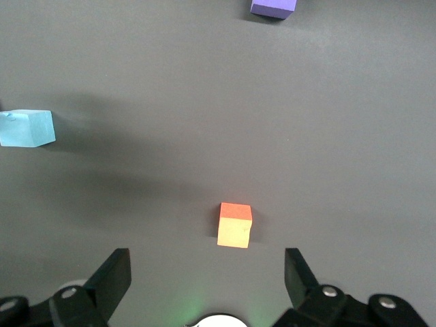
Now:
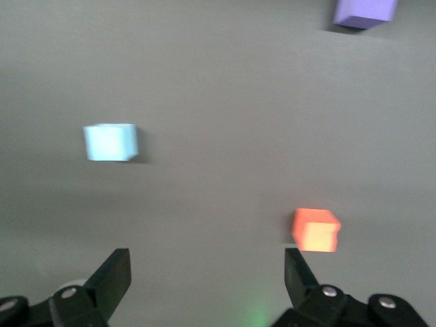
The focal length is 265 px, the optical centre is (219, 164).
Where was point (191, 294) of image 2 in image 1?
hidden
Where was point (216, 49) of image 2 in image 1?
[128, 35]
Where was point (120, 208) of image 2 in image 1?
[41, 194]
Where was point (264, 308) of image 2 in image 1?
[191, 300]
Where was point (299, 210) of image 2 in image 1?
[222, 204]
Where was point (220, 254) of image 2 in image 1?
[144, 245]
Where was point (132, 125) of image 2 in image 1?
[47, 112]
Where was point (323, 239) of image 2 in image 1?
[237, 236]
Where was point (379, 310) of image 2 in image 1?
on the gripper
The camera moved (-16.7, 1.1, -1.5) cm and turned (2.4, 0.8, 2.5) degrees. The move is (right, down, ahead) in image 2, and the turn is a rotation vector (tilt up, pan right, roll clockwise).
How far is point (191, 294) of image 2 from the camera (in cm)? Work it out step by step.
Match in image 1: hidden, so can't triangulate
Depth by eye ≈ 61.1 cm
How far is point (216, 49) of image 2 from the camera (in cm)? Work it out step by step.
Match in image 1: (128, 35)
Lens distortion: small
With the camera's turn undone = (128, 35) rotated by (-2.4, -0.8, -2.5) degrees = (120, 52)
Shift in x = 120 - 216 = -96 px
Pixels from centre = 120 - 219 = -99 px
Depth = (focal length × move right - pixels from centre × move ahead) / shift = (265 × (-16.7) - (-99) × (-1.5)) / (-96) = (-4425.5 - 148.5) / (-96) = -4574 / (-96) = 47.6 cm
